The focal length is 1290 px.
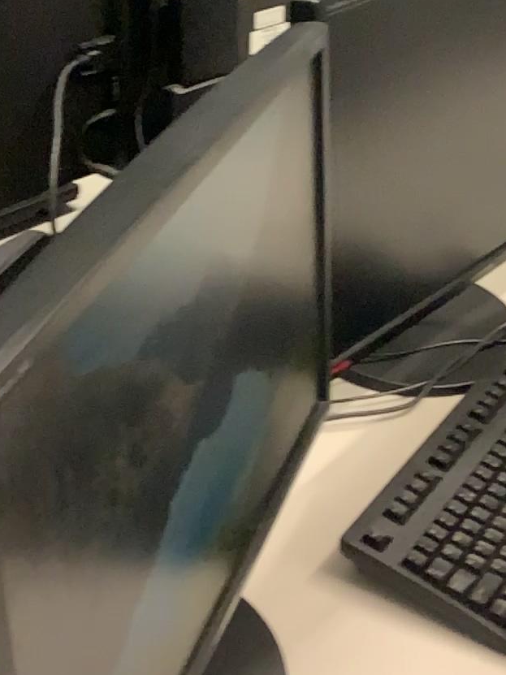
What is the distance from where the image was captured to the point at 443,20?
1170 millimetres

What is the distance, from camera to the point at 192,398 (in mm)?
844

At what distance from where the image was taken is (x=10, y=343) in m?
0.59

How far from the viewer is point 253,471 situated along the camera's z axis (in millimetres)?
1000

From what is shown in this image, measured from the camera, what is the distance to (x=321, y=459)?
1.21 meters

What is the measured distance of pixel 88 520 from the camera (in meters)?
0.71

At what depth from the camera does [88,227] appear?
25.9 inches

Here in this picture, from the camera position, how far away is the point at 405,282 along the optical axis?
1251 millimetres
